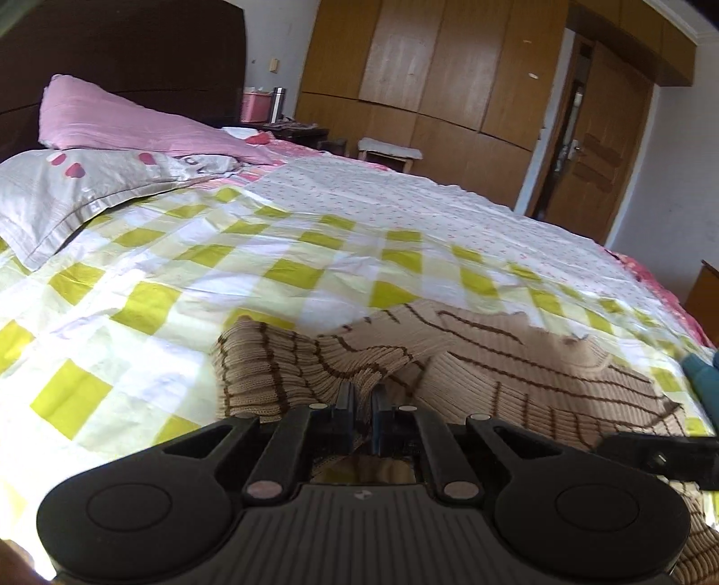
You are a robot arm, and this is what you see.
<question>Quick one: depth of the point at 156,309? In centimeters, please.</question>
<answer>26 centimetres.</answer>
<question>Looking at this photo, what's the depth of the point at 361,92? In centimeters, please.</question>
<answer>192 centimetres.</answer>
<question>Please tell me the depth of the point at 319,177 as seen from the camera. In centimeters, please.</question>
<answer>84 centimetres.</answer>
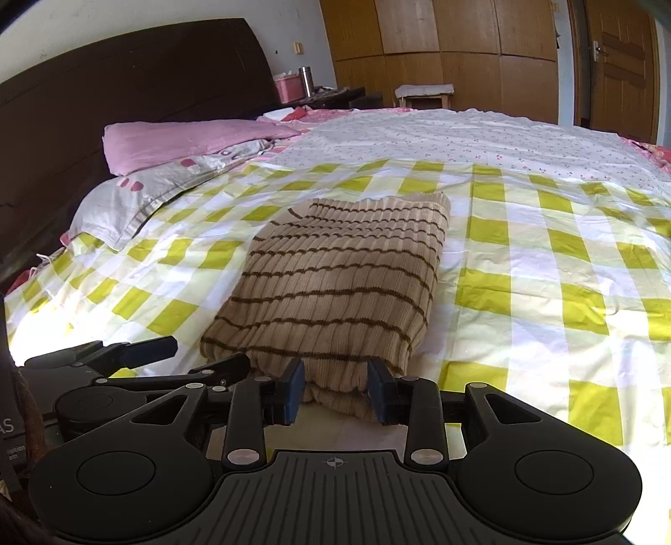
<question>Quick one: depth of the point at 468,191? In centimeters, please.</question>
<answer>43 centimetres.</answer>
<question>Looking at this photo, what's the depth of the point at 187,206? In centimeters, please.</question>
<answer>62 centimetres.</answer>
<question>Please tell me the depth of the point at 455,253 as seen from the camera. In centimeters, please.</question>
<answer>33 centimetres.</answer>
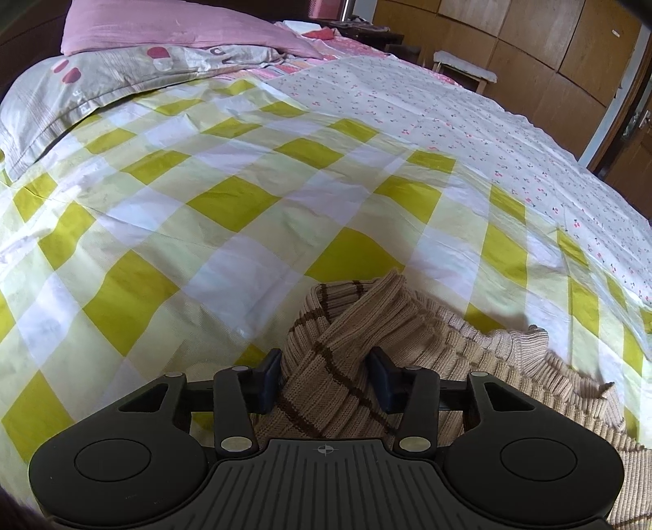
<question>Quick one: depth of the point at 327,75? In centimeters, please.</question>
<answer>55 centimetres.</answer>
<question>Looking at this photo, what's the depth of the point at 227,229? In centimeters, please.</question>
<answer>21 centimetres.</answer>
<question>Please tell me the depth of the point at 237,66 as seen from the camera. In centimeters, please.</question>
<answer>49 centimetres.</answer>
